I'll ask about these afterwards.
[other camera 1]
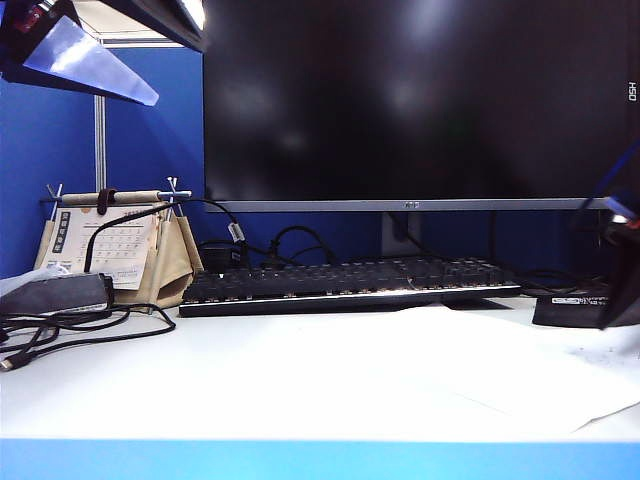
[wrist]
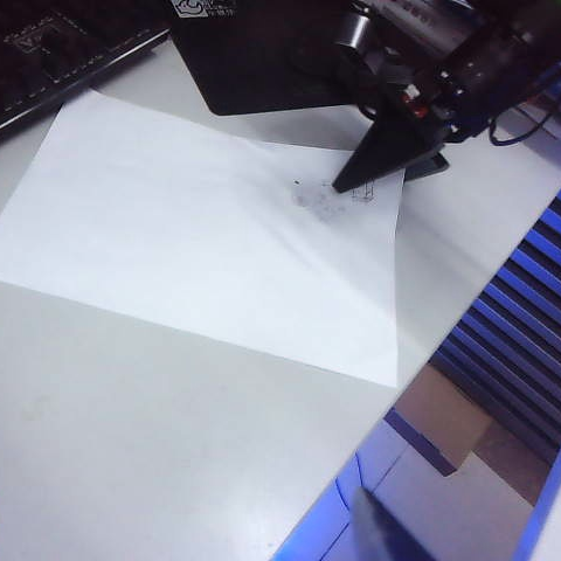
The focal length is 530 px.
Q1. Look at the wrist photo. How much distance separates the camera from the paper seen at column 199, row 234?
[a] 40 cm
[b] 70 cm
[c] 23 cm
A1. [a]

